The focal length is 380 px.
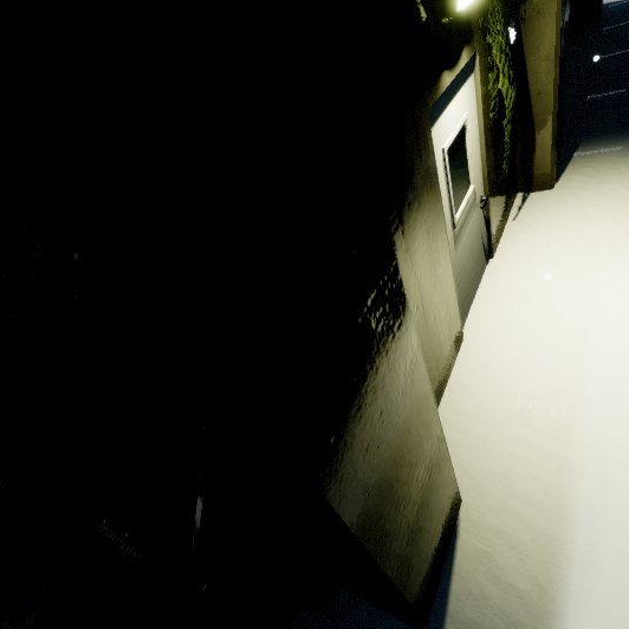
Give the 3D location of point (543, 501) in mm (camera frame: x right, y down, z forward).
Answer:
(1749, 1434, 2729)

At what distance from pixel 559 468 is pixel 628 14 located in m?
14.2

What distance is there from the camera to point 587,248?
4556mm

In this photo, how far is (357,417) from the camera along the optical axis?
1402mm

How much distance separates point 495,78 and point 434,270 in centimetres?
249

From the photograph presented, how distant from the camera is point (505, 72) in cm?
405

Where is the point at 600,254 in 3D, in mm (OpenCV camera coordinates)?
(3396, -693, 4403)

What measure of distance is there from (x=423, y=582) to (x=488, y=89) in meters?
4.64

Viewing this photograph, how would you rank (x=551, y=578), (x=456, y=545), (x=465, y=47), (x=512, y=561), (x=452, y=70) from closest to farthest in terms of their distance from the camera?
1. (x=551, y=578)
2. (x=512, y=561)
3. (x=456, y=545)
4. (x=452, y=70)
5. (x=465, y=47)

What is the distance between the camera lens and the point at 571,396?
3253 mm

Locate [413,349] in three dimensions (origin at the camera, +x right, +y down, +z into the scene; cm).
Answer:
(48, 17, 180)

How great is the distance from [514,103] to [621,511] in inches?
164

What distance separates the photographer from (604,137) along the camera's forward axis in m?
6.35

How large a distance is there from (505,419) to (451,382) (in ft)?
2.13

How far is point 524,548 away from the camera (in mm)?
2562

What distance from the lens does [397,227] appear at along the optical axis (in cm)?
259

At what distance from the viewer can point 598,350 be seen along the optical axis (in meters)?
3.50

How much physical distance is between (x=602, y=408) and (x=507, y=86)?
3405 millimetres

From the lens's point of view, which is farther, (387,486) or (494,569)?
(494,569)

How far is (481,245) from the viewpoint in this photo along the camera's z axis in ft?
15.4

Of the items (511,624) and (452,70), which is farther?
(452,70)

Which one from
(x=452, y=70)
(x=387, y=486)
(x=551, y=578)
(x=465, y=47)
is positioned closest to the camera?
(x=387, y=486)

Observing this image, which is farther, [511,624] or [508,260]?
[508,260]
